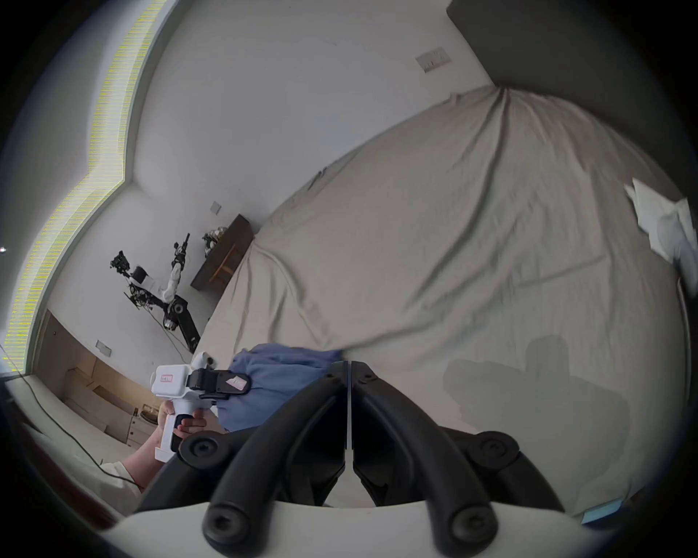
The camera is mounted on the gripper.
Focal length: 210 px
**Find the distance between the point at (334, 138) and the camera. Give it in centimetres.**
115.4 cm

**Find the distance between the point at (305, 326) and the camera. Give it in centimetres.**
42.4 cm

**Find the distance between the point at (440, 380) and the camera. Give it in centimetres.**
20.2 cm

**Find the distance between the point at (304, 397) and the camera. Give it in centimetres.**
7.1 cm

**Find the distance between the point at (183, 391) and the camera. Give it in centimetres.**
24.7 cm

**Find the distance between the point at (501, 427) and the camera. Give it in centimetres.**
12.9 cm

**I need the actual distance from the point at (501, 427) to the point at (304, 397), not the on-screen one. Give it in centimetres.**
20.0 cm

